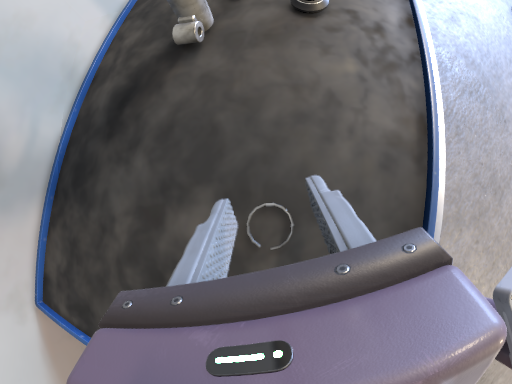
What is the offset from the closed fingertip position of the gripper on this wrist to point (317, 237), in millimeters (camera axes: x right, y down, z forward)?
(43, 31, 26)

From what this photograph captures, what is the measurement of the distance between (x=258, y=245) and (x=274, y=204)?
38 mm

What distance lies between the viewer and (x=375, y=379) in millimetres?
32

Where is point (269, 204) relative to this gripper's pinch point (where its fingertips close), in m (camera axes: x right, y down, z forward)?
(0.001, 0.003, 0.036)

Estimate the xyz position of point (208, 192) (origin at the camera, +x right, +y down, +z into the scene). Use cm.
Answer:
(-4.5, 0.0, 23.5)

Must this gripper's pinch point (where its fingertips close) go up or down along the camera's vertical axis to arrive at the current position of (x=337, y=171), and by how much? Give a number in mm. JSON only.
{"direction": "up", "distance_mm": 26}

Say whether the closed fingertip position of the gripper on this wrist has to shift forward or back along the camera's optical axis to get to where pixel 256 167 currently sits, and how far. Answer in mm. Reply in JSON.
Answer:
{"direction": "forward", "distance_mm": 46}

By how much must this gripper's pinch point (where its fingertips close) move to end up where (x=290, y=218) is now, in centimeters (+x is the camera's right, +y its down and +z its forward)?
(1.9, 1.5, 3.1)

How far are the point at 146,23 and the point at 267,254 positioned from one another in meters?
0.369

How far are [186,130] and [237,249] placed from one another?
0.432ft

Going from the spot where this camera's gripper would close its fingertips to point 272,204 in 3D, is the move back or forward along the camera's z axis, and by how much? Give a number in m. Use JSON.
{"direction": "forward", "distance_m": 0.035}

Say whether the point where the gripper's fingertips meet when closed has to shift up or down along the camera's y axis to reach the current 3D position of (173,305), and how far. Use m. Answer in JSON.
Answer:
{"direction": "down", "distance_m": 0.027}

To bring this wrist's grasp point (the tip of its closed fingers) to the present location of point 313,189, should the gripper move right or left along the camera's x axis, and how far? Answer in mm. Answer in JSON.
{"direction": "right", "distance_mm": 25}

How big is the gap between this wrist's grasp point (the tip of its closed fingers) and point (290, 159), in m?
0.060

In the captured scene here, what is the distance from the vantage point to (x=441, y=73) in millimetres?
1144

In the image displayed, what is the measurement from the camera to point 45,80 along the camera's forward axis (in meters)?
0.228

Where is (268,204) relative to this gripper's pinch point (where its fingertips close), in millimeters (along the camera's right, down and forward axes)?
(0, 3, 36)

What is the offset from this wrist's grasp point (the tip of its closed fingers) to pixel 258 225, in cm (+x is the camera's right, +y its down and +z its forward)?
(-0.8, 2.2, 3.7)

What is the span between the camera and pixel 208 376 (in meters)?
0.042

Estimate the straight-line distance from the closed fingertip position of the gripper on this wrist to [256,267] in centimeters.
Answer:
6.7
